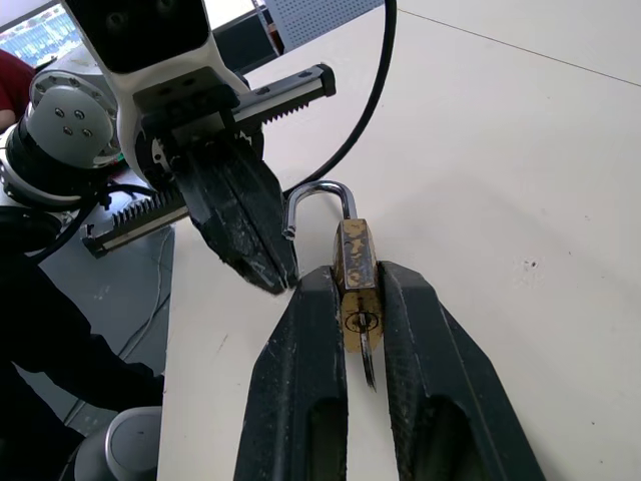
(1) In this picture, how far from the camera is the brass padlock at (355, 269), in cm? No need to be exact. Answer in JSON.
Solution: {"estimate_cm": 9}
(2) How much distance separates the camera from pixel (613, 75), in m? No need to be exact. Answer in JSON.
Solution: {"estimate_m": 0.29}
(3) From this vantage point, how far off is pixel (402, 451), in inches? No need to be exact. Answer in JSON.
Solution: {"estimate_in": 3}
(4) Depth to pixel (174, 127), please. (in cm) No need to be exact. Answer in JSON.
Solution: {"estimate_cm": 14}
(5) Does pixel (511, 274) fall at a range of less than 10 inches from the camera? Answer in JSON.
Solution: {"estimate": true}
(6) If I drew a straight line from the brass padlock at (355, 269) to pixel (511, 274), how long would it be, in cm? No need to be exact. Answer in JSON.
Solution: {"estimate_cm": 15}
